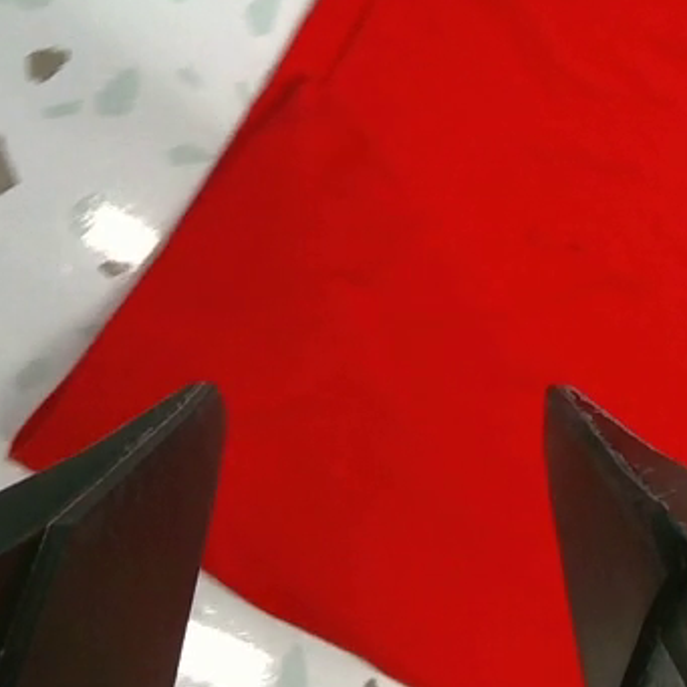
Operator: State whether the red cloth located at (512, 174) appears left or right of the gripper.
Robot: right
Operator: how much further does the gripper need to advance to be level with the red cloth located at (512, 174)
Answer in inches.
Robot: 6.3 inches
